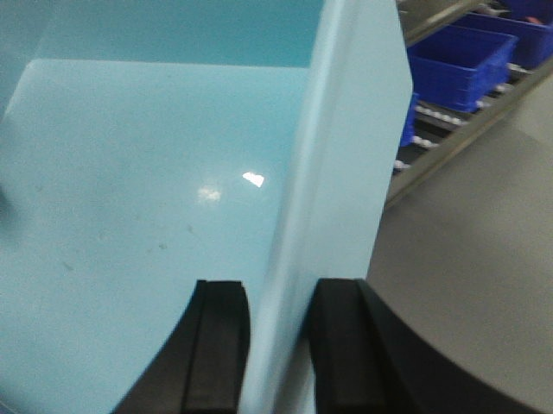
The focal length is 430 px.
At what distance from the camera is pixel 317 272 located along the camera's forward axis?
4.69 inches

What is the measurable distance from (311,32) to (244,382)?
159 mm

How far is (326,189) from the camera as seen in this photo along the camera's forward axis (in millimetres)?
121

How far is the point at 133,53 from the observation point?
0.805ft

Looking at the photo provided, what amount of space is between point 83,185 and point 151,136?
47mm

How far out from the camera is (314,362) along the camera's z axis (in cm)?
10.3

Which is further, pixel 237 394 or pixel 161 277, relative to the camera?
pixel 161 277

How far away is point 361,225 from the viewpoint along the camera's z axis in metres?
0.167

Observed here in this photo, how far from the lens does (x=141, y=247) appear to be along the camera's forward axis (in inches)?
8.50

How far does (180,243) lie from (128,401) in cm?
14.0

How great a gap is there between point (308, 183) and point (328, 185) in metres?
0.010

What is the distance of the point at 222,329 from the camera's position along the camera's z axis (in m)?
0.089

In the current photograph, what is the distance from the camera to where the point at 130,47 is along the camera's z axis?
9.54 inches

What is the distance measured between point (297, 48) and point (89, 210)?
0.455 feet

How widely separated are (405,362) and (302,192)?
0.163 feet

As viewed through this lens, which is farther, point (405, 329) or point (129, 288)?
point (129, 288)

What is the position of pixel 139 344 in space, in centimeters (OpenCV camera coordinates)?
(-6.4, 7.1, 20.2)

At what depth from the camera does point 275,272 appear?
10.2 cm

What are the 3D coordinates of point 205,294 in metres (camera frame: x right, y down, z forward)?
(-0.017, 0.024, 0.100)

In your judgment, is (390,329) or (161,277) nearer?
(390,329)

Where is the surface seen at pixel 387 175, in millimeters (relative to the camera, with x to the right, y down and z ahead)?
(50, -8, 191)
